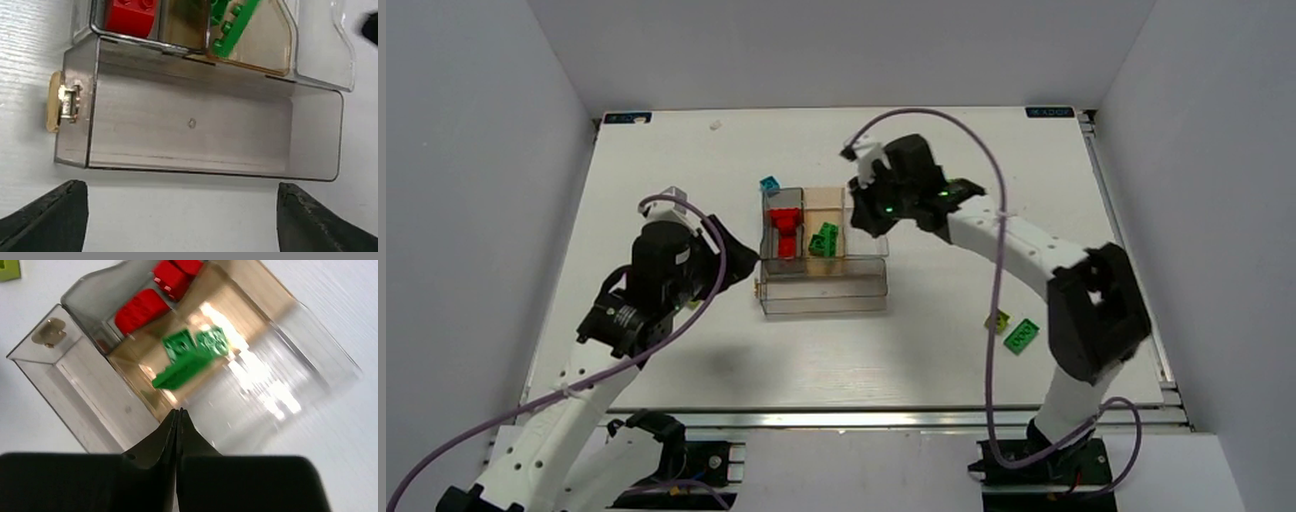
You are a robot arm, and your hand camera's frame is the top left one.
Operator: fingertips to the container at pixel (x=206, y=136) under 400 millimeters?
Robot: yes
